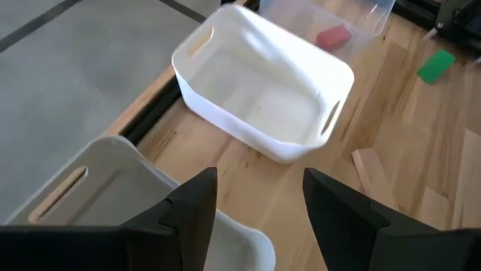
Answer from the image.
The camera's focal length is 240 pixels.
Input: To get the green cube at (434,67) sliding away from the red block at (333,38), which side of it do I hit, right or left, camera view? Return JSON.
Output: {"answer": "left"}
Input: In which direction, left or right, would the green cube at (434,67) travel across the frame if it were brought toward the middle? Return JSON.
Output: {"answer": "left"}
